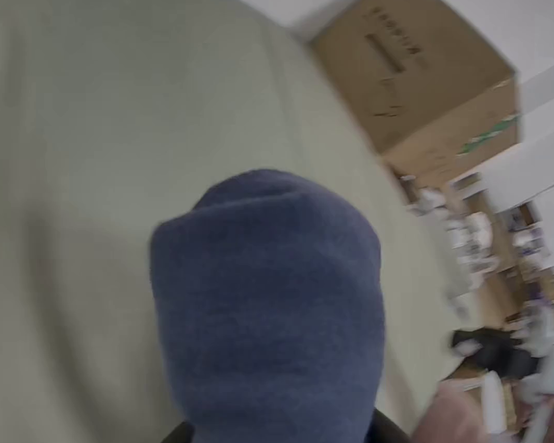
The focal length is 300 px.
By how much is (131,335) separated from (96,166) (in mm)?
148

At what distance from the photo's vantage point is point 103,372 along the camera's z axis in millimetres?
157

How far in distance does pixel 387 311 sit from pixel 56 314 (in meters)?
0.45

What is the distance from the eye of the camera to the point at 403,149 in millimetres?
819

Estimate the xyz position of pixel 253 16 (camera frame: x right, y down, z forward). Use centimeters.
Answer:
(-7.6, -63.9, 78.2)

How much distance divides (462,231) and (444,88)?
0.47 metres

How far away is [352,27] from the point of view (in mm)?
924

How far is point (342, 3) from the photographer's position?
36.03 inches

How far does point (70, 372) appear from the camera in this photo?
0.14 meters

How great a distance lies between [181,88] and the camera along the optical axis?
0.36 meters

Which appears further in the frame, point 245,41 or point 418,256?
point 418,256

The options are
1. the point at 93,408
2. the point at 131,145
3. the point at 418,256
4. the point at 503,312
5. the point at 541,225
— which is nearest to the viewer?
the point at 93,408

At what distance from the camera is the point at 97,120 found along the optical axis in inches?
9.81

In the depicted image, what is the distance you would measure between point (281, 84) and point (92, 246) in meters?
0.54

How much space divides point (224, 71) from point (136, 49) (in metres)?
0.16

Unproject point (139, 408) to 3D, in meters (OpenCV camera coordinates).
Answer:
(-0.096, 0.124, 0.160)

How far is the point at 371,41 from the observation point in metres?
0.87

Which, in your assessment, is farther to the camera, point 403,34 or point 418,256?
point 403,34

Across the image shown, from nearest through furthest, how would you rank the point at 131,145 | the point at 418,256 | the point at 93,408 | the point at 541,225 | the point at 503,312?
the point at 93,408 < the point at 131,145 < the point at 418,256 < the point at 503,312 < the point at 541,225

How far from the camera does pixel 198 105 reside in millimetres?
367

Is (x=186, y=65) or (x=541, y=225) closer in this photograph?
(x=186, y=65)

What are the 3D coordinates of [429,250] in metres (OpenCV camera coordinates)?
(0.443, 0.075, 0.784)

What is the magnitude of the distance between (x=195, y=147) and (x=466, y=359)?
1.354 feet
